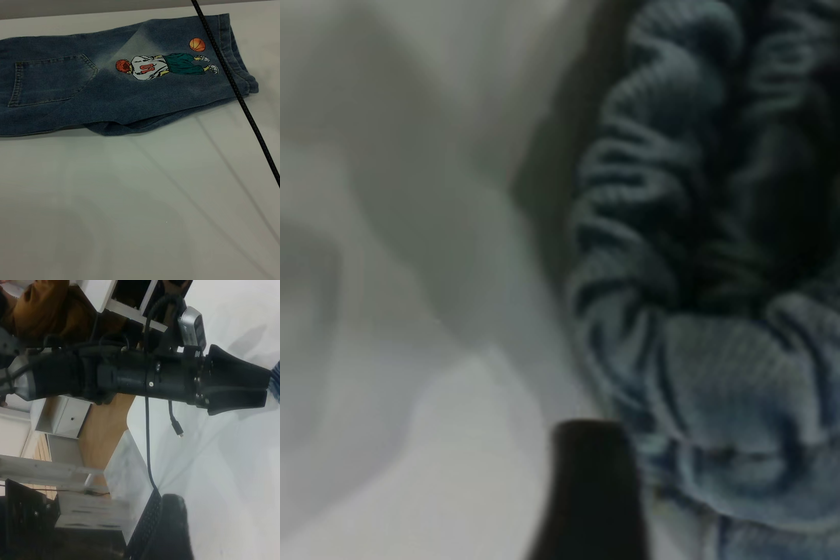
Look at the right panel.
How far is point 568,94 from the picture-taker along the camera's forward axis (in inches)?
5.12

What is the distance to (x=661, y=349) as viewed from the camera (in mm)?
116

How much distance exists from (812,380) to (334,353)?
4.4cm

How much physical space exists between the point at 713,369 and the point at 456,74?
3.6cm

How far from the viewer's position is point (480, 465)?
148mm

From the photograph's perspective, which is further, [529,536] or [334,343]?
[529,536]

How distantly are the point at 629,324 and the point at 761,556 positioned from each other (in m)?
0.046

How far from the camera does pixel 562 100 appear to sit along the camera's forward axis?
5.09 inches

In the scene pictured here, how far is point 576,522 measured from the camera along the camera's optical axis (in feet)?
0.343

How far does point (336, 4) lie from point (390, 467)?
5.5 centimetres

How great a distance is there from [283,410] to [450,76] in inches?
1.37

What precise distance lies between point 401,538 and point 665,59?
6.1 cm

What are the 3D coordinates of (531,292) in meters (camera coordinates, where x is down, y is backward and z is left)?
(0.001, -0.140, 0.003)

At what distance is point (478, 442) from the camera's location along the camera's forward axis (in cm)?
14.5

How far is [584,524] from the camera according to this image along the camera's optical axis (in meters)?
0.104

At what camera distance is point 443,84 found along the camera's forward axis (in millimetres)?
114

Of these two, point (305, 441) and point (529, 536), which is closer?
point (305, 441)

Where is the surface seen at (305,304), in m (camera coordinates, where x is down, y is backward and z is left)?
(0.002, -0.112, 0.023)

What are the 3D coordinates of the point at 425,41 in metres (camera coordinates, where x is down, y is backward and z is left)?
(-0.021, -0.109, 0.012)

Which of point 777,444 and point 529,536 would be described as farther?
point 529,536

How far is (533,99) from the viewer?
0.411ft
